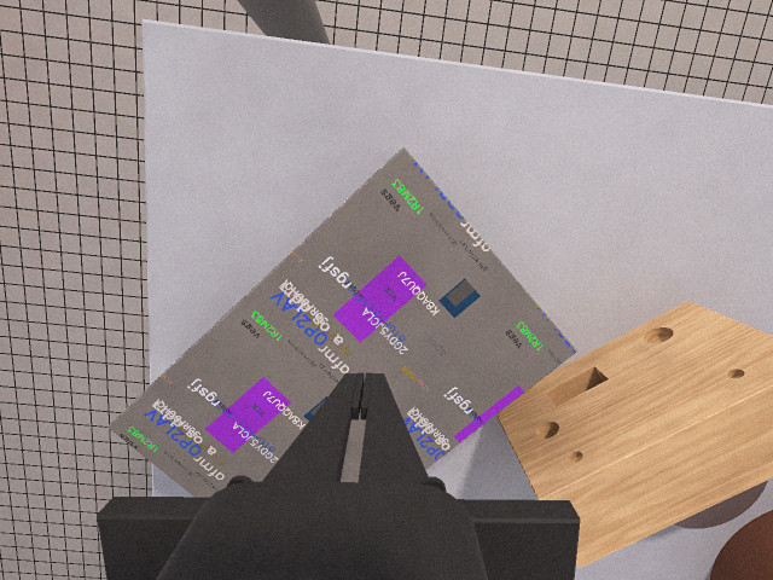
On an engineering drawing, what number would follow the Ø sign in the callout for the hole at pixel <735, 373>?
0.7 cm.
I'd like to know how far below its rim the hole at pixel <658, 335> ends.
0.6 cm.
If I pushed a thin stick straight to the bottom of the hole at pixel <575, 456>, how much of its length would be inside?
0.4 cm.
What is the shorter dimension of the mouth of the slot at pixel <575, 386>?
1.7 cm.
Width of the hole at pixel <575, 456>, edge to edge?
0.7 cm.
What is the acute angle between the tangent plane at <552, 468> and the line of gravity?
0°.
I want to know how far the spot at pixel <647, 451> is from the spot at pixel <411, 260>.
14.1 cm.
